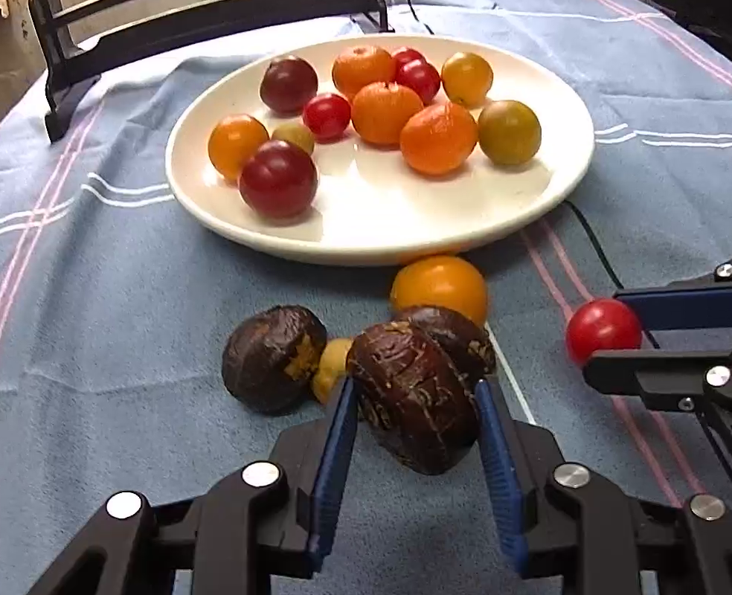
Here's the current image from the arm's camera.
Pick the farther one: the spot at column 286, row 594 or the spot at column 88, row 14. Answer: spot at column 88, row 14
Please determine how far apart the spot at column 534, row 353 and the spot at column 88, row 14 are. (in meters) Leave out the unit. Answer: 0.488
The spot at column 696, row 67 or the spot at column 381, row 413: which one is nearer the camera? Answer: spot at column 381, row 413
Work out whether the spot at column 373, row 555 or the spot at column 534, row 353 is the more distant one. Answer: spot at column 534, row 353
